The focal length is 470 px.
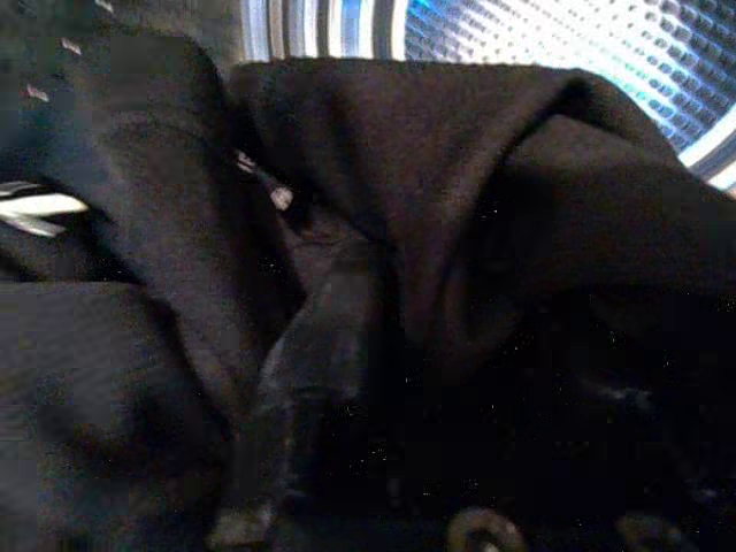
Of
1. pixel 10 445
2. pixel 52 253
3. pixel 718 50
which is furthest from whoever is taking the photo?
pixel 718 50

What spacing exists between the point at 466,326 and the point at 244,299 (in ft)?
0.11

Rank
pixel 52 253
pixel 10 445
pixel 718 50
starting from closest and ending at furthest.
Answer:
pixel 10 445
pixel 52 253
pixel 718 50

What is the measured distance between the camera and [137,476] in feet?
0.20

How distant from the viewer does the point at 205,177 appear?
7.8 centimetres

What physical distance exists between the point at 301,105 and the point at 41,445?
0.223ft

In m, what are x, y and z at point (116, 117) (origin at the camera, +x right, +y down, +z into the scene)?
(-0.043, -0.026, 0.080)

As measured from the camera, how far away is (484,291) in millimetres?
70

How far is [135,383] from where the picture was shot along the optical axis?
0.216ft

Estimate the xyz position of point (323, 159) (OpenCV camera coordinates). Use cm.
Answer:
(-0.8, -2.0, 8.6)

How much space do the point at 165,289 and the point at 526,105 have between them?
0.06m

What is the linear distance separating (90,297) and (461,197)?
0.06 meters

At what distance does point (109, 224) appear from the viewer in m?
0.08

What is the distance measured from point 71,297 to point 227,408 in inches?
1.11

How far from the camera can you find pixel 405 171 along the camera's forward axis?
70 millimetres

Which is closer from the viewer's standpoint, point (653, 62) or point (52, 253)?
point (52, 253)

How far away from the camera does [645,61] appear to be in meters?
0.39

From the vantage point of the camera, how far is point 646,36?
1.249 ft

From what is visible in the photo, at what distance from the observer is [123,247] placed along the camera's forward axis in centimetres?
7.7

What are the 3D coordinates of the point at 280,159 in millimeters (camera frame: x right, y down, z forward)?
(-19, -23, 98)

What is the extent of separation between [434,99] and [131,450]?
0.217 ft

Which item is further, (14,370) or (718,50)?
(718,50)
